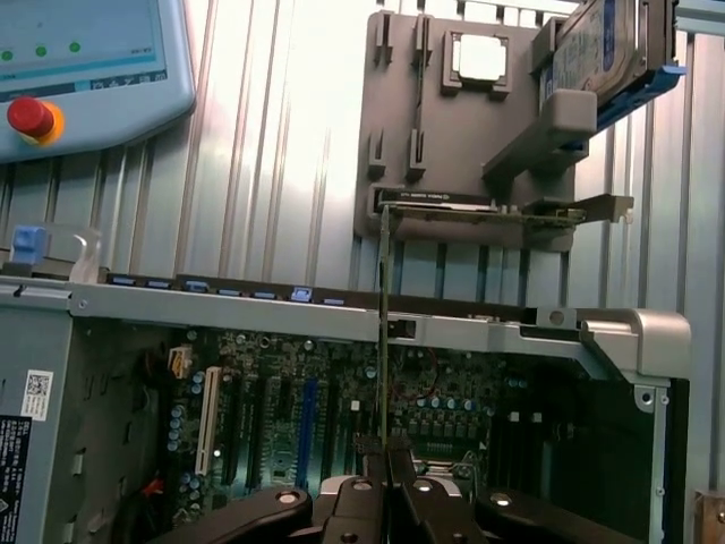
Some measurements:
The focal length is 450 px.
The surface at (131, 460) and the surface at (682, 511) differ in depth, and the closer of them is the surface at (682, 511).
